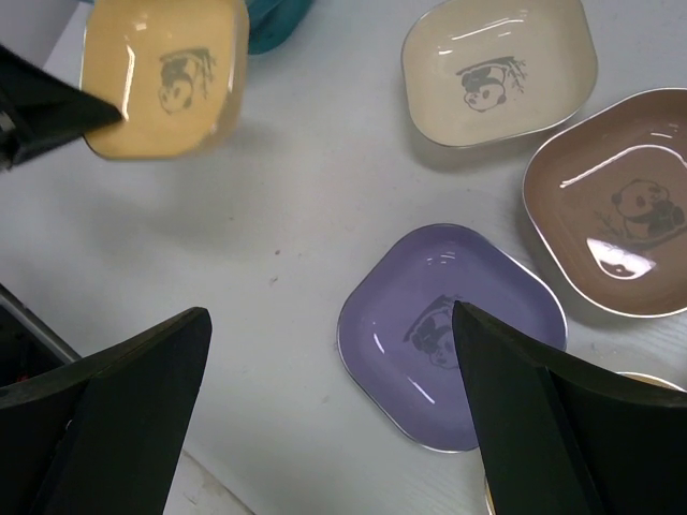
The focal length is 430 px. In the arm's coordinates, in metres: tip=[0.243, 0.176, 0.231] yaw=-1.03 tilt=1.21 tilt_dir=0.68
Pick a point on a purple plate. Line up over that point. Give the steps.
Purple plate: at (397, 349)
Spot straight below the gripper: (433, 360)
Offset right in the picture ~ -0.027 m
Offset up in the picture ~ 0.010 m
Picture right, in the arm's axes = (cos(yaw), sin(yaw)) = (cos(-1.03), sin(-1.03)) = (0.515, -0.857)
Picture up, in the arm's axes = (-sin(yaw), cos(yaw)) = (0.857, 0.515)
Move = offset right * picture right + offset up * picture up = -0.027 * (0.515, -0.857) + 0.010 * (0.857, 0.515) = (-0.005, 0.028) m
New position = tip + move = (0.243, 0.176) + (-0.005, 0.028) = (0.238, 0.204) m
Distance to move = sqrt((-0.005)**2 + 0.028**2) = 0.028 m
Lined up to begin with (within 0.02 m)? 0.028 >= 0.02, so no
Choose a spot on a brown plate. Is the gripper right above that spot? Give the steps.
Brown plate: at (604, 188)
Spot straight below the gripper: (433, 360)
Offset right in the picture ~ 0.140 m
Offset up in the picture ~ 0.118 m
Picture right, in the arm's axes = (cos(yaw), sin(yaw)) = (cos(-1.03), sin(-1.03)) = (0.515, -0.857)
Picture up, in the arm's axes = (-sin(yaw), cos(yaw)) = (0.857, 0.515)
Move = offset right * picture right + offset up * picture up = 0.140 * (0.515, -0.857) + 0.118 * (0.857, 0.515) = (0.173, -0.059) m
New position = tip + move = (0.243, 0.176) + (0.173, -0.059) = (0.416, 0.117) m
Distance to move = sqrt(0.173**2 + (-0.059)**2) = 0.183 m
Lined up (within 0.02 m)? 0.183 >= 0.02, so no
